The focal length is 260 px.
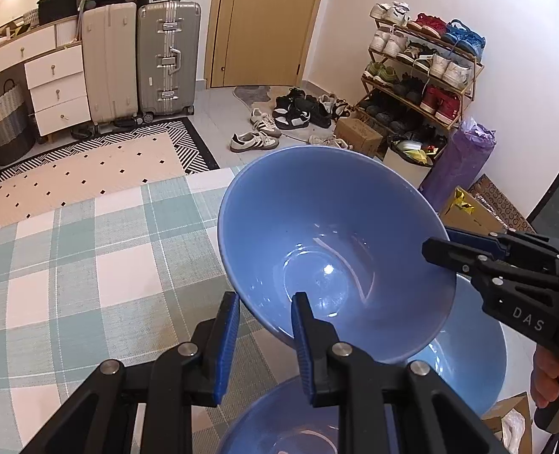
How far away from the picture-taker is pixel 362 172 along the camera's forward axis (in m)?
0.242

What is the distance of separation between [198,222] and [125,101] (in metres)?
1.703

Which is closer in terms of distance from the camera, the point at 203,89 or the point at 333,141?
the point at 333,141

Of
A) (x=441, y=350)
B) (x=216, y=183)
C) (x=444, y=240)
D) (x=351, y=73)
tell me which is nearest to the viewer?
(x=444, y=240)

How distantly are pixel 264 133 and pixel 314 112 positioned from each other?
609mm

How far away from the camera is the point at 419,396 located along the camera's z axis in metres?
0.058

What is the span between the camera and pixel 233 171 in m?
0.514

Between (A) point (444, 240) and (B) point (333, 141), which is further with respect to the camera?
(B) point (333, 141)

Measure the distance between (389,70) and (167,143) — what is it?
5.695 feet

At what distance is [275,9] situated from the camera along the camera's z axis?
2003 mm

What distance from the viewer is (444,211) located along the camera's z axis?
4.000 ft

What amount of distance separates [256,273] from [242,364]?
0.514ft

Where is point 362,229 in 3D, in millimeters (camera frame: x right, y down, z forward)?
(84, 3, 252)

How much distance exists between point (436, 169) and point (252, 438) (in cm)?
178.6

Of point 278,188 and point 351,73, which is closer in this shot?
point 278,188

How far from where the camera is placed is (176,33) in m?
1.277

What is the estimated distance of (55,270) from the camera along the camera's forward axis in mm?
277

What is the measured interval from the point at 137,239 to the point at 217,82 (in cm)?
259.6

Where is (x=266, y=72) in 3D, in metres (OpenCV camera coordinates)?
(-0.126, -1.751, 2.582)

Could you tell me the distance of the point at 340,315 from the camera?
214 millimetres

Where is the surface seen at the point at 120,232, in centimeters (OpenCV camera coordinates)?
(-25.2, 0.8, 35.7)

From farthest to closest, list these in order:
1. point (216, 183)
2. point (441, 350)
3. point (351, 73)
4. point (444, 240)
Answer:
point (351, 73) > point (216, 183) > point (441, 350) > point (444, 240)

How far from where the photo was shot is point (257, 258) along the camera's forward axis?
0.201m
